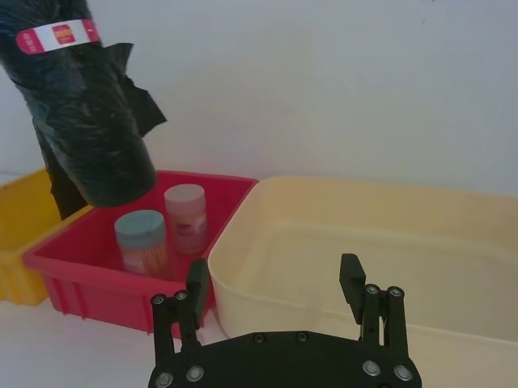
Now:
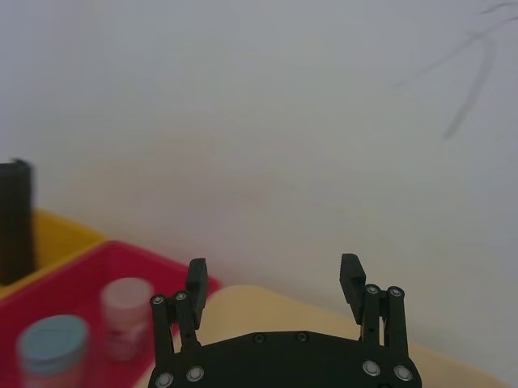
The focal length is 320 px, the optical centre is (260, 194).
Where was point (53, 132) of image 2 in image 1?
hidden
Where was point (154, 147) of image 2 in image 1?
[218, 76]
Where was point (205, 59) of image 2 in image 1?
out of view
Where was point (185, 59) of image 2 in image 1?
out of view
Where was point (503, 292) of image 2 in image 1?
out of view
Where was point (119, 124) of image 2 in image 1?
[183, 63]
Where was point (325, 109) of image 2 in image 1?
out of view
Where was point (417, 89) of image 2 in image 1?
out of view
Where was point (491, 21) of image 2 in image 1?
out of view
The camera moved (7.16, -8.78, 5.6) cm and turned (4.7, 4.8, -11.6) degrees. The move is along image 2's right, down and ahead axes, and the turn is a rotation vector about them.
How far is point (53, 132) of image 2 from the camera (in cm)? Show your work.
In image 1: hidden, so can't triangulate
Depth by eye: about 45.9 cm
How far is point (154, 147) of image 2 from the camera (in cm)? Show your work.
In image 1: (218, 76)
Lens distortion: small
With the camera's turn undone = (218, 76) rotated by (-4.7, -4.8, 11.6) degrees = (214, 95)
Disparity in x = 214 - 154 = 60 px
Pixels from centre = 214 - 260 = -46 px
Depth = (focal length * move right - pixels from centre * move ahead) / disparity = (320 * 7.16 - (-46) * 5.6) / 60 = (2291.2 - (-257.6)) / 60 = 2548.8 / 60 = 42.5 cm
